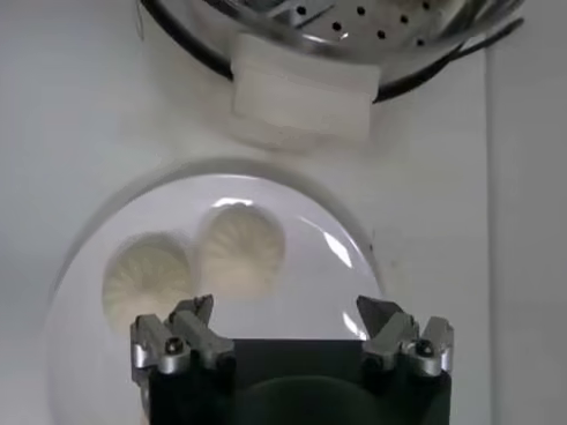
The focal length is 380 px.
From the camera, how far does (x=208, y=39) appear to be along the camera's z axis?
0.234m

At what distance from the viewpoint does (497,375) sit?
427 millimetres

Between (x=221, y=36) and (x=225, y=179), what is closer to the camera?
(x=221, y=36)

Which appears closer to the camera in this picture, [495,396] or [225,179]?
[225,179]

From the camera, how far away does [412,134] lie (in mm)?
445

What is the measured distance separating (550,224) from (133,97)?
19.96 inches

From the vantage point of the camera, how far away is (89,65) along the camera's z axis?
37.4 cm

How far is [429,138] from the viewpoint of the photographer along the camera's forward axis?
0.449 metres

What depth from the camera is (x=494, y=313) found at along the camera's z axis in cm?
43.7

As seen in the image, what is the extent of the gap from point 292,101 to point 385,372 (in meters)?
0.143

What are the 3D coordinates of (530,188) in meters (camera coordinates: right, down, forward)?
(0.303, -0.029, 0.473)

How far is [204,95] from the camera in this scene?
0.397 m

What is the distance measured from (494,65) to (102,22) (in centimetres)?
46.7

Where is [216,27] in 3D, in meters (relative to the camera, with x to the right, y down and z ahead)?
(-0.039, -0.107, 0.216)

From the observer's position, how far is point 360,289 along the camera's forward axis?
15.41 inches

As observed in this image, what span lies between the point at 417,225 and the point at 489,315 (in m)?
0.132

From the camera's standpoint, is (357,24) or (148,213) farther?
(148,213)

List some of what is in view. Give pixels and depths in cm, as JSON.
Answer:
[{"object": "buns", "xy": [243, 247], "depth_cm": 37.5}]
